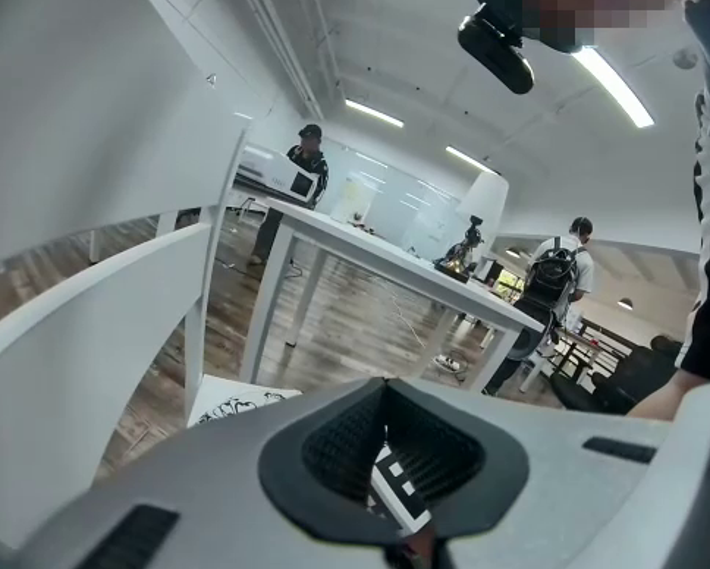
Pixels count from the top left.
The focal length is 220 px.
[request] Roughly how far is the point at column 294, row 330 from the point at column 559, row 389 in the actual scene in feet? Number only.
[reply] 5.7
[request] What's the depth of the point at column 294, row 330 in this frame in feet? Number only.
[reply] 4.1
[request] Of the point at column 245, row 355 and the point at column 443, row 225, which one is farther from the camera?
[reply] point at column 443, row 225
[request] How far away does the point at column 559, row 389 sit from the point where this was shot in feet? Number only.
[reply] 3.3
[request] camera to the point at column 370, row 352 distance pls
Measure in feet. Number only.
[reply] 5.1
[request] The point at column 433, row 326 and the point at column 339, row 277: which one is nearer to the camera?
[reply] point at column 433, row 326
